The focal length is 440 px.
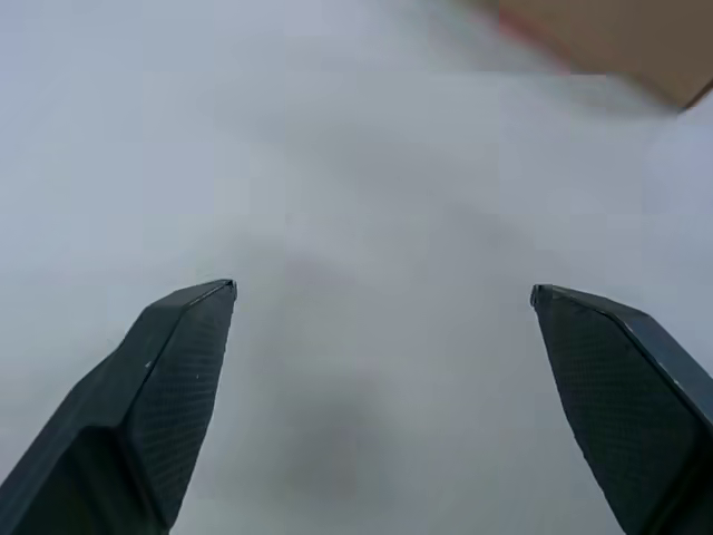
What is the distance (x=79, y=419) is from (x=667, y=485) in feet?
0.263

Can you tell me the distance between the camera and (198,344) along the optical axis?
0.080 meters

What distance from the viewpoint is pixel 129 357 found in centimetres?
6.4

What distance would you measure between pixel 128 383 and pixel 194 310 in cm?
2.0

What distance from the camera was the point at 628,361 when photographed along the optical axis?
0.069m

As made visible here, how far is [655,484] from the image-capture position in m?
0.062

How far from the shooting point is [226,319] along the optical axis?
98 mm

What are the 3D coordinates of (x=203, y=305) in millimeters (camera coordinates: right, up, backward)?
(-29, -7, -83)

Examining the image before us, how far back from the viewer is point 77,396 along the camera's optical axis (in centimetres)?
6.0

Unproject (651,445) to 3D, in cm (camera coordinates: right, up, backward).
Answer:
(4.3, -2.6, -6.4)

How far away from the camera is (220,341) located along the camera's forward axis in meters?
0.094

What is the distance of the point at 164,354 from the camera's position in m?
0.066

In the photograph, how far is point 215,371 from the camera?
0.297 ft

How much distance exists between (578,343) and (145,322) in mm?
79

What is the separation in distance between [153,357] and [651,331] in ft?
0.254

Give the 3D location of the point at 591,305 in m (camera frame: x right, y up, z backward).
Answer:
(0.044, -0.007, -0.081)
